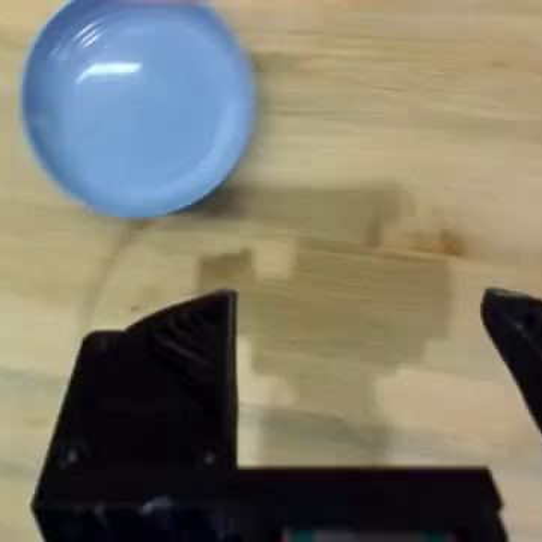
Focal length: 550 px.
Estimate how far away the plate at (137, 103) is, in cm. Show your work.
Real size ~ 17.8 cm
Edges: (21, 109), (256, 109)
Apparent size = 256 - 21 = 235 px
Distance from the camera = focal length * real size / apparent size = 550 * 17.8 / 235 = 41.7 cm
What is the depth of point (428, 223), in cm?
42.5
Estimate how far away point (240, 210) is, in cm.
43.4
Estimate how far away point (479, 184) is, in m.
0.422
